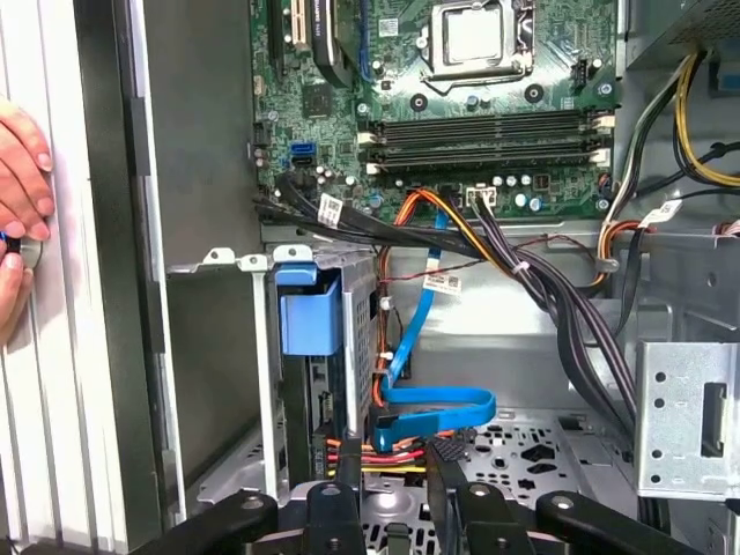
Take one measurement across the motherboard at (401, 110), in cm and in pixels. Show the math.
Physical size ≈ 24.1 cm
Edge pixels: (256, 110), (613, 110)
Size in the image = 613 - 256 = 357 px
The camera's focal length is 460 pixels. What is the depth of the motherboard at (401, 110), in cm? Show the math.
Depth = focal length · physical size / size in the image = 460 · 24.1 / 357 = 31.1 cm
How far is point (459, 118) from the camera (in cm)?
30.4
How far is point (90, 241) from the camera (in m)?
0.398
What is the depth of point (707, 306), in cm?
18.8
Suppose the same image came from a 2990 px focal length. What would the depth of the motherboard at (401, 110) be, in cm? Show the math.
Depth = focal length · physical size / size in the image = 2990 · 24.1 / 357 = 201.8 cm
